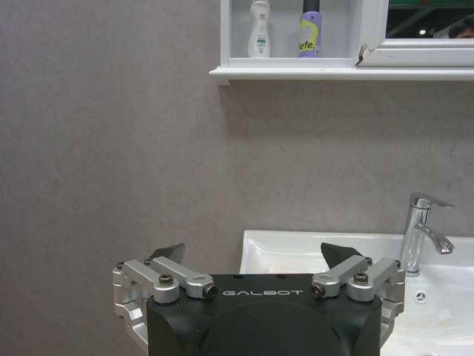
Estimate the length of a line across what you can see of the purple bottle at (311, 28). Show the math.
Real span ≈ 4.4 cm
Edges: (299, 28), (321, 29)
Apparent span = √((321 - 299)² + (29 - 28)²) = 22 px
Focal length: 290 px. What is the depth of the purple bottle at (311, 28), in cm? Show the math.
Distance = focal length × real span / apparent span = 290 × 4.4 / 22 = 58.0 cm
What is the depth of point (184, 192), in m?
0.773
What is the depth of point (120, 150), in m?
0.763
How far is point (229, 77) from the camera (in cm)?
59.6
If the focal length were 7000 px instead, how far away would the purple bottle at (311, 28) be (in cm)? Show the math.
Distance = focal length × real span / apparent span = 7000 × 4.4 / 22 = 1400.0 cm
